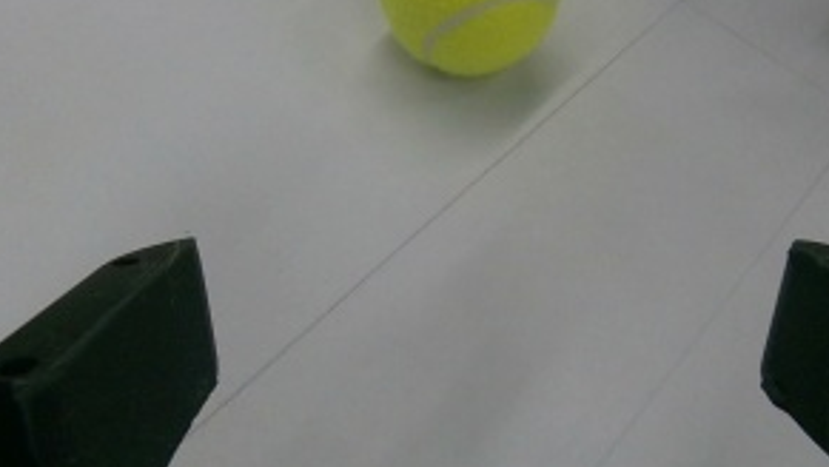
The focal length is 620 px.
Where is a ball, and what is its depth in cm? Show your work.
Location: (474, 24)
Edges: (388, 28), (548, 28)
Size in pixels = 548 − 388 = 160 px
Actual size ≈ 5.6 cm
Depth = focal length × actual size / size in pixels = 620 × 5.6 / 160 = 21.7 cm
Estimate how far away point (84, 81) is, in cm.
22.3
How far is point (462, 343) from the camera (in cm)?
19.5
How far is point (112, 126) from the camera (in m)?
0.216
